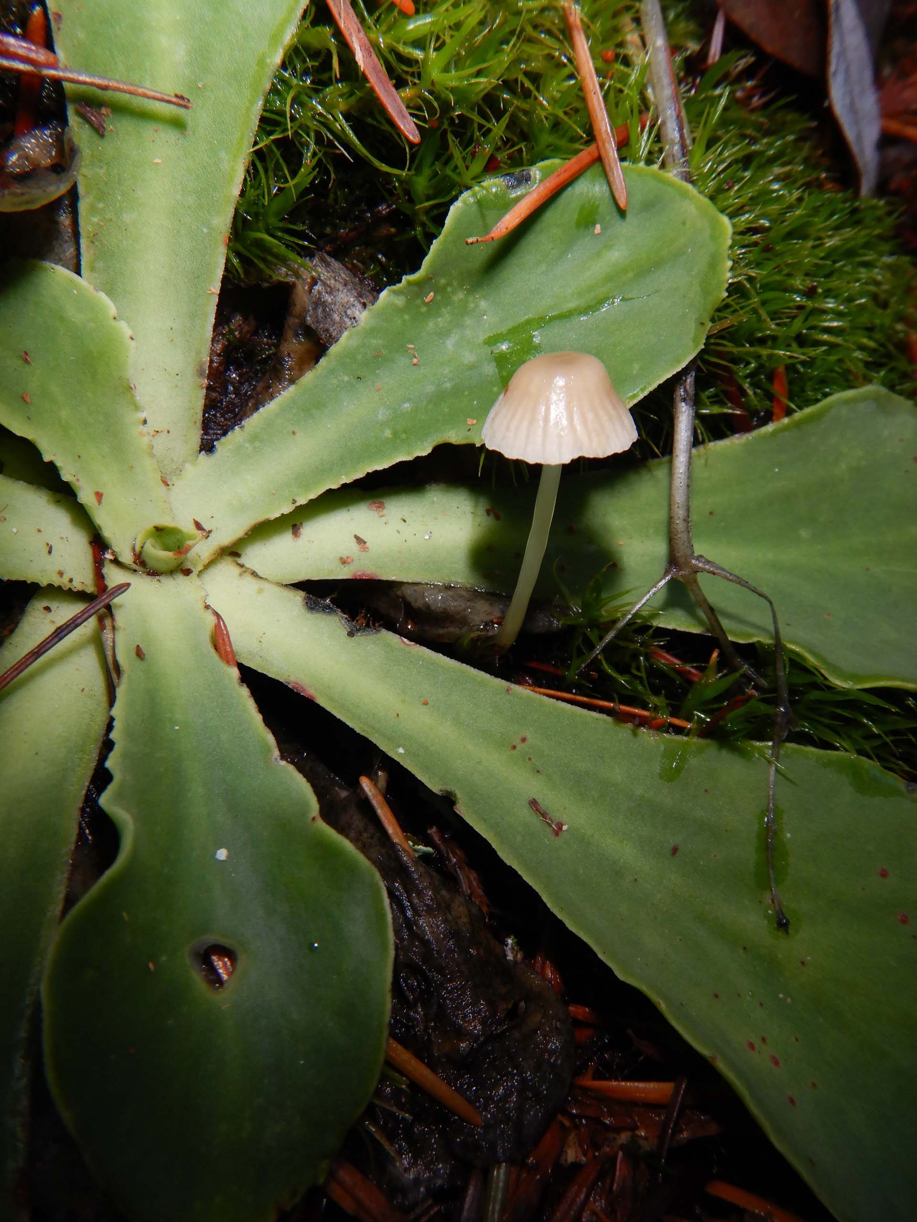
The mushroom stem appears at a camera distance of 11.8 cm.
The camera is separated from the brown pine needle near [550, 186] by 12.4 cm.
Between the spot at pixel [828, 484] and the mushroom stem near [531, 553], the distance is 4.5 cm.
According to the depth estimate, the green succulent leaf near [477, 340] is 12.7 cm from the camera.
